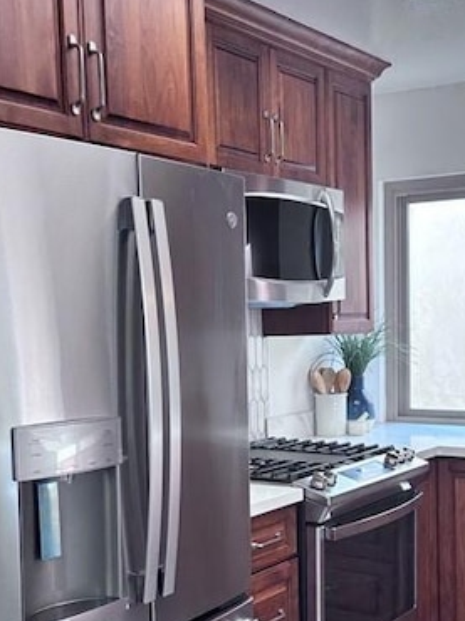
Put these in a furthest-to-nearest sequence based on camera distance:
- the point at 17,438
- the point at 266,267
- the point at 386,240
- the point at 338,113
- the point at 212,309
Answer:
the point at 386,240, the point at 338,113, the point at 266,267, the point at 212,309, the point at 17,438

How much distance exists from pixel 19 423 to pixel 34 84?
0.72 metres

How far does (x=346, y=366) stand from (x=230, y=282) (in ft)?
6.21

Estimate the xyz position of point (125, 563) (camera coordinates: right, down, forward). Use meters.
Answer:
(-0.23, 0.55, 2.04)

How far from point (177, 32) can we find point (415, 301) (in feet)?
8.24

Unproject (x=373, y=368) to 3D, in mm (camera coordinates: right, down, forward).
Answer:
(699, 290, 4729)

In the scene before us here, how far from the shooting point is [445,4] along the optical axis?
129 inches

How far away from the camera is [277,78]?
3.38 m

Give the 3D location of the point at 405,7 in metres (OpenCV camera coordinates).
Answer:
(0.58, -1.00, 3.31)

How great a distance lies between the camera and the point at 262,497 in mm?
2761

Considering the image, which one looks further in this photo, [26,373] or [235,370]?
[235,370]

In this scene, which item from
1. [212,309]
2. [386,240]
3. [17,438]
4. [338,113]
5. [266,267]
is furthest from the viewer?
[386,240]

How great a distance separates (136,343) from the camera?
2065mm

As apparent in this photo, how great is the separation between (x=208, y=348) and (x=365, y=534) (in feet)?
3.70

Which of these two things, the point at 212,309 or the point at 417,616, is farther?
the point at 417,616

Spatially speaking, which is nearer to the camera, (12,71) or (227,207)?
(12,71)

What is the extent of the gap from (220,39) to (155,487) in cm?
160

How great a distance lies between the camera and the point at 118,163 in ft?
6.77

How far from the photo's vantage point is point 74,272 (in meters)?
1.95

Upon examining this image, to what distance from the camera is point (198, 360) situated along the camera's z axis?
89.7 inches

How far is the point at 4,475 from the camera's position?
1.79m

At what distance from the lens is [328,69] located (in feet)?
12.0

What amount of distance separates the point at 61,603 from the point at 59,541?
144 millimetres
